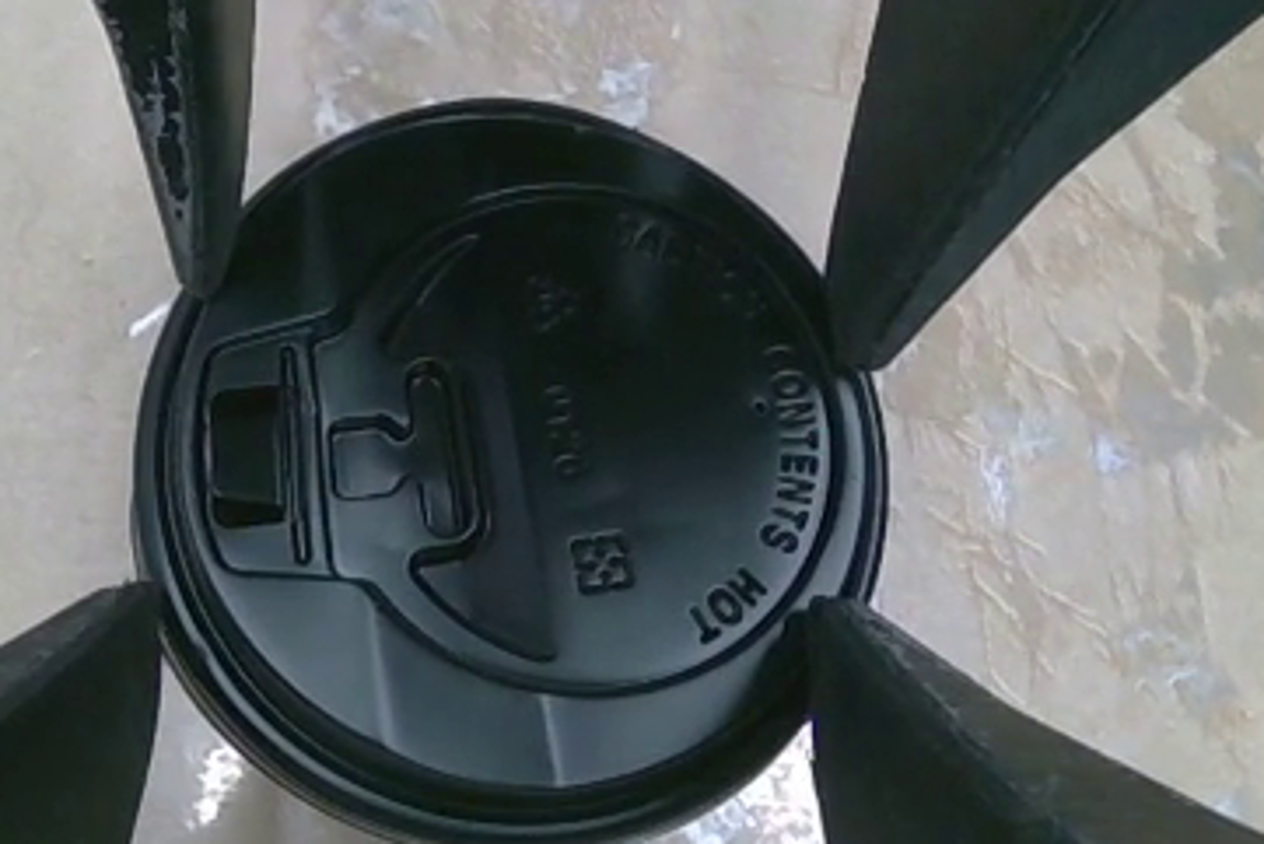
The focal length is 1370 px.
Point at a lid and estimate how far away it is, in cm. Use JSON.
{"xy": [505, 460], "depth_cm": 15.1}
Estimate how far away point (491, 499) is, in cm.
15.0
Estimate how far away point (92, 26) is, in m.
0.290
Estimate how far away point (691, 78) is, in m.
0.306
